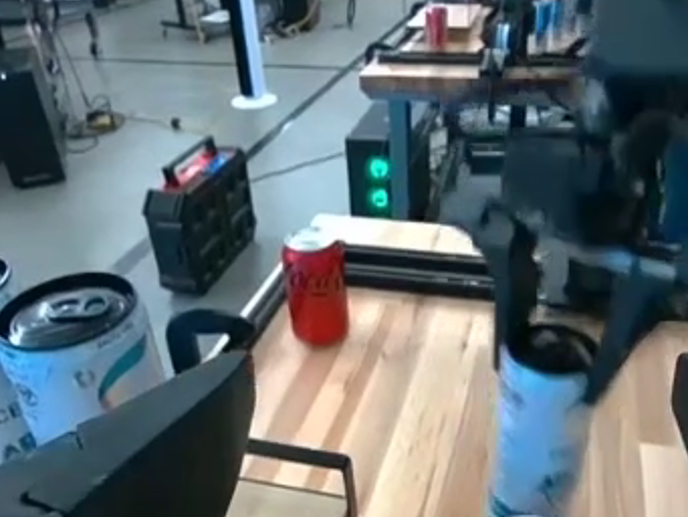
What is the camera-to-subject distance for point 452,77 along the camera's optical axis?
169.5cm

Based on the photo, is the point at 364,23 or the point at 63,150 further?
the point at 364,23

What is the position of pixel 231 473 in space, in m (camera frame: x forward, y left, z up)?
(0.098, 0.016, -0.032)

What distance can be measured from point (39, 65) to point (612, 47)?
3632 millimetres

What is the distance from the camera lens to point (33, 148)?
346.5cm

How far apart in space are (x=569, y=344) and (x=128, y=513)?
0.34 meters

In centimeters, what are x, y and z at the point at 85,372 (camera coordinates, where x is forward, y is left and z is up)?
(25.7, 9.7, -4.3)

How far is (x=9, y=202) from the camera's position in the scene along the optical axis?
3.34 m

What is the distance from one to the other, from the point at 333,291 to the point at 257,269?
193.0cm

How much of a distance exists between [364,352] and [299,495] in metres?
0.35

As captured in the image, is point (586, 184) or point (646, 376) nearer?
point (586, 184)

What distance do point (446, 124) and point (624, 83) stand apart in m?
2.73

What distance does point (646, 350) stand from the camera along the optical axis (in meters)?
0.68

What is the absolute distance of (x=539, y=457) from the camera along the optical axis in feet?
1.21

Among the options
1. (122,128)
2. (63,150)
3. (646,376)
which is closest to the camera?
(646,376)

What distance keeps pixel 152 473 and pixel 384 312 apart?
2.340 ft

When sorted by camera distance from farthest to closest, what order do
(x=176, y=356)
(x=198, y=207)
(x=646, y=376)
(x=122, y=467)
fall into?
(x=198, y=207), (x=176, y=356), (x=646, y=376), (x=122, y=467)

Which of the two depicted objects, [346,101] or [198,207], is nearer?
[198,207]

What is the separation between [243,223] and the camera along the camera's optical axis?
8.944 ft

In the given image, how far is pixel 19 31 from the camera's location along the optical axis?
14.106ft

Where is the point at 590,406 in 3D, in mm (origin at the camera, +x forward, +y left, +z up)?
(356, -139, -84)

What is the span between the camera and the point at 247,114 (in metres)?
4.32

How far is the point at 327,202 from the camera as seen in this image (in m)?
3.08
